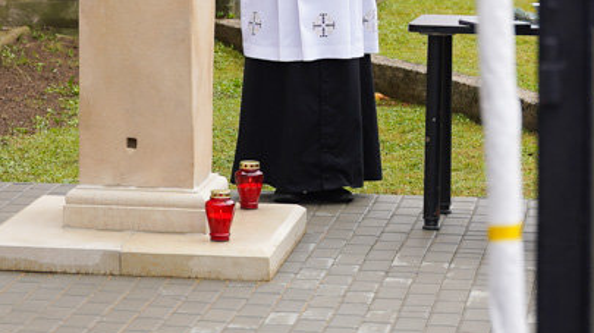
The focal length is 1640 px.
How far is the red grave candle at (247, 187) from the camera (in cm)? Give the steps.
Endpoints: (249, 159), (249, 209)
Real span ≈ 22.1 cm
Span in pixels = 209 − 159 = 50 px
Distance from the camera = focal length × real span / span in pixels = 1640 × 22.1 / 50 = 724.9 cm
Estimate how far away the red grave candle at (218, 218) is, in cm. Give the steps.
Endpoints: (220, 188), (220, 242)
Real span ≈ 21.9 cm
Span in pixels = 242 − 188 = 54 px
Distance from the camera = focal length × real span / span in pixels = 1640 × 21.9 / 54 = 665.1 cm
